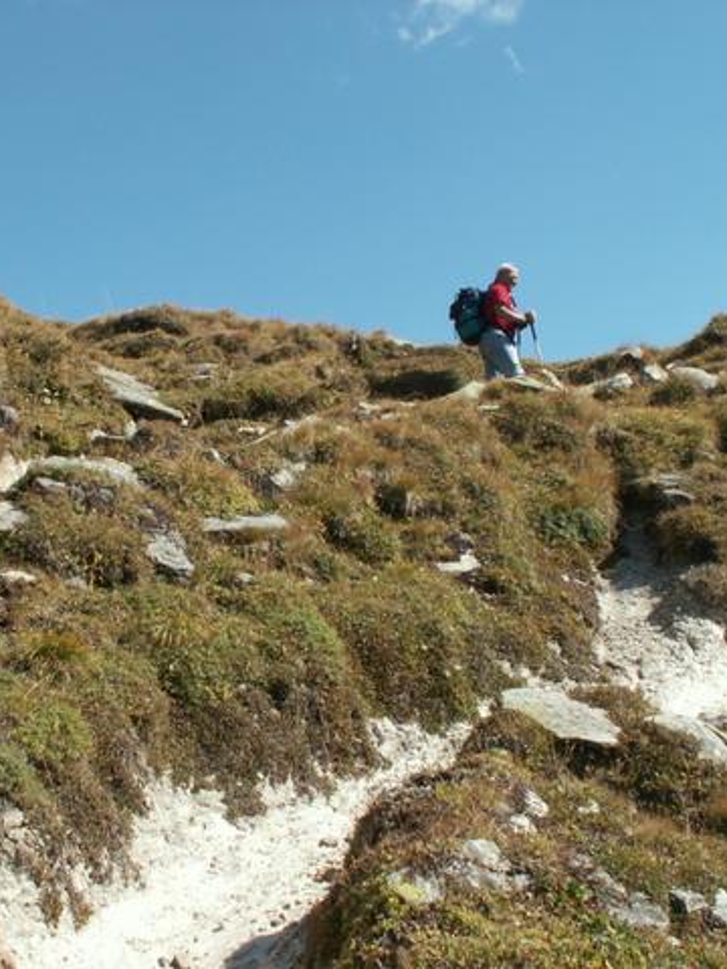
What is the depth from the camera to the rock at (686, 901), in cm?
1020.3
